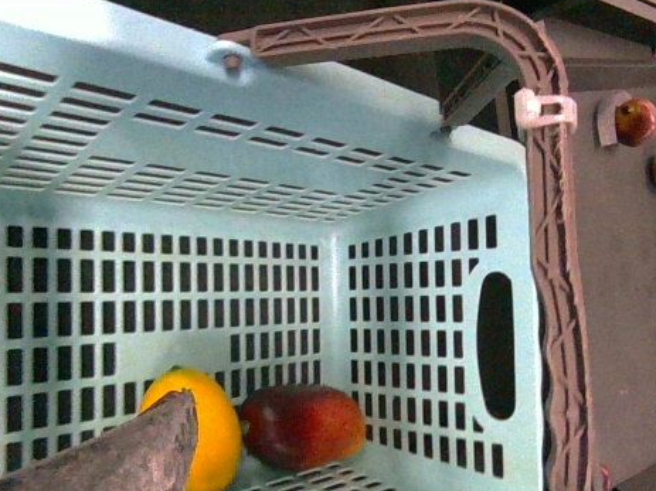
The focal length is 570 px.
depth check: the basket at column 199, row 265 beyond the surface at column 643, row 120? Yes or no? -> no
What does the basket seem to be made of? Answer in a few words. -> Moulded plastic
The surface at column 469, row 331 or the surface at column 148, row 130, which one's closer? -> the surface at column 148, row 130
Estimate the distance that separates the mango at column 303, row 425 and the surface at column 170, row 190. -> 19.1 centimeters
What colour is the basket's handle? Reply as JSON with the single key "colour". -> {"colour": "brown"}
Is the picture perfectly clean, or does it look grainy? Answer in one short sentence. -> The picture looks somewhat grainy, especially in the darker areas.
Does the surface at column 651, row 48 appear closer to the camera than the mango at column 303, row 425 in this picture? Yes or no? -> no
